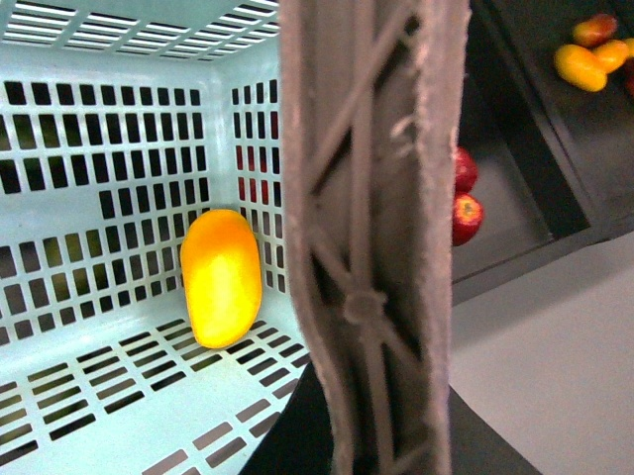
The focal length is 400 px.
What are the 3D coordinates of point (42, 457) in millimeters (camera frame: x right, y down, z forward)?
(-154, 121, 221)

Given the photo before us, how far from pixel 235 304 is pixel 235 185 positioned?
100 mm

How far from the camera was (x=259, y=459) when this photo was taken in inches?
2.20

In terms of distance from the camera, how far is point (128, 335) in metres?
0.310

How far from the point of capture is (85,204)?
0.918ft

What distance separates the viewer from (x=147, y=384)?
269 mm

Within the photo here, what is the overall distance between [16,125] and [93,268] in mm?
107

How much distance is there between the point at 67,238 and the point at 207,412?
0.158 m

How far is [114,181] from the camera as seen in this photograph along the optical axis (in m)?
0.288

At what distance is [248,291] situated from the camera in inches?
11.96

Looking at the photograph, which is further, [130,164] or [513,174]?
[513,174]

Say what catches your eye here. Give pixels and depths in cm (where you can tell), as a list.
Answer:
- mango (220, 280): 29.3 cm
- basket (100, 148): 27.8 cm
- handles (376, 248)

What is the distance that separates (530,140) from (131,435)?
71.5 cm

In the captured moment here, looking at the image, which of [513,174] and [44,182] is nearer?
[44,182]

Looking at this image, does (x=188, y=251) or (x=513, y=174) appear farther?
(x=513, y=174)

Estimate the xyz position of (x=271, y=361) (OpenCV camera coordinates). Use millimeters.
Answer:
(-32, 87, 288)

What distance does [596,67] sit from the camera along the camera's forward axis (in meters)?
0.792

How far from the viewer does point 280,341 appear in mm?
310
